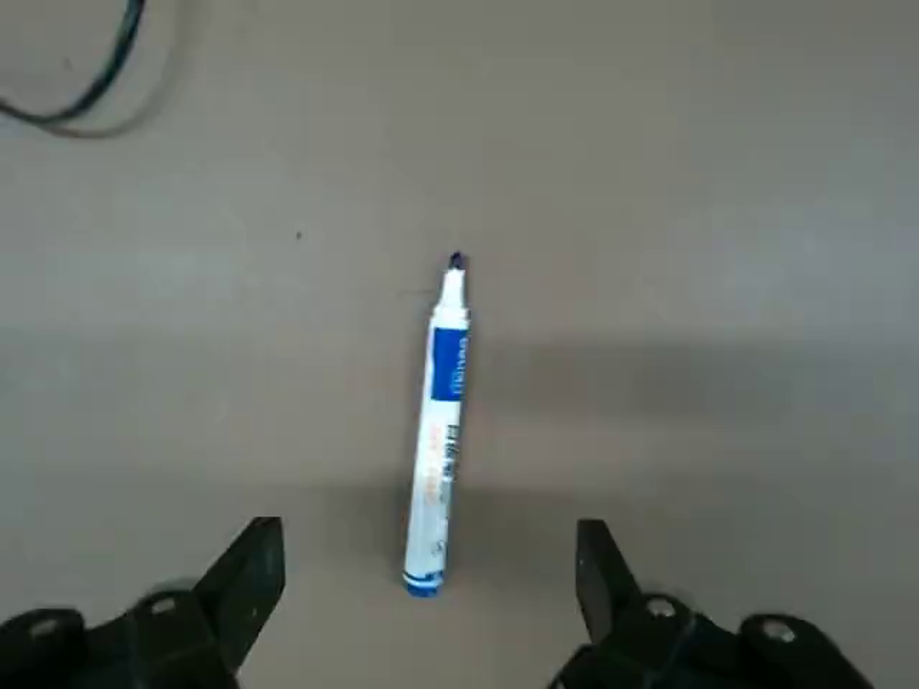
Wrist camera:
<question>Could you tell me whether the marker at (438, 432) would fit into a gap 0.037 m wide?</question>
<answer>Yes</answer>
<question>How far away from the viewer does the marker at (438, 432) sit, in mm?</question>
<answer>219 mm</answer>
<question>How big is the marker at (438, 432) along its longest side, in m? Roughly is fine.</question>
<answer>0.14 m</answer>
